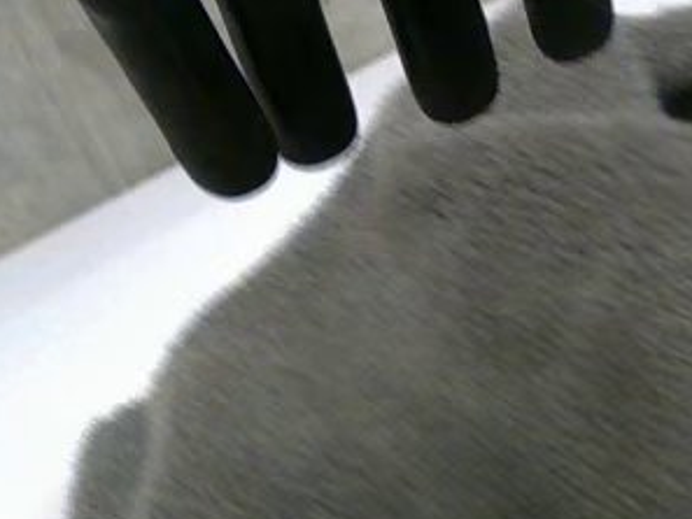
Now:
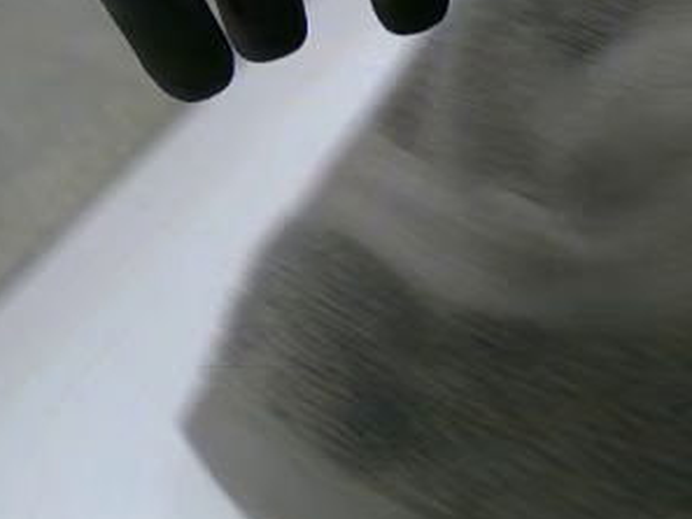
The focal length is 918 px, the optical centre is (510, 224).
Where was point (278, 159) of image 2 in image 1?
[107, 279]
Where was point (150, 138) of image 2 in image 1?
[34, 223]
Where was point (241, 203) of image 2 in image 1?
[61, 308]
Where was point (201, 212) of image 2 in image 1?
[32, 305]
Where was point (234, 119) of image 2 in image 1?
[99, 231]
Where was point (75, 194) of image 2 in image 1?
out of view
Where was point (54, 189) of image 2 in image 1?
out of view
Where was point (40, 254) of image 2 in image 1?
out of view
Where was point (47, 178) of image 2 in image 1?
out of view
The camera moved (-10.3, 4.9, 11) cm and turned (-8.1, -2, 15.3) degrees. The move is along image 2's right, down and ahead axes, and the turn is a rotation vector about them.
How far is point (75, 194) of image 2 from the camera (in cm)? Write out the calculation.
Same point in image 1: out of view, so can't triangulate
Depth by eye: about 55.3 cm
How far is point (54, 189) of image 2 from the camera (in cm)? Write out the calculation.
Same point in image 1: out of view, so can't triangulate
Depth by eye: about 54.7 cm
